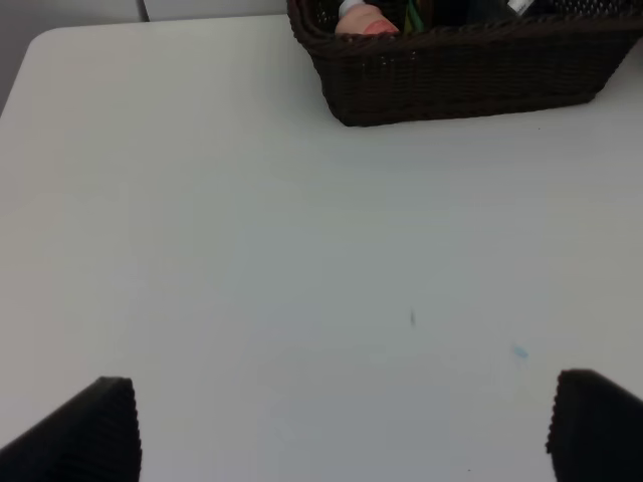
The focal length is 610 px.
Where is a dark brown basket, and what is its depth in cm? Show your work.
Position in the image: (461, 75)
Endpoints: (313, 63), (620, 63)
Apparent size = 620 - 313 = 307 px
True size: about 23.8 cm
Distance from the camera = focal length * true size / apparent size = 610 * 23.8 / 307 = 47.3 cm
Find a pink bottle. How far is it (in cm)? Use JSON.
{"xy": [365, 17], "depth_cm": 49.0}
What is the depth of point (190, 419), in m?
0.363
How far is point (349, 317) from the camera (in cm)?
40.6
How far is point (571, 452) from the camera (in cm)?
10.7
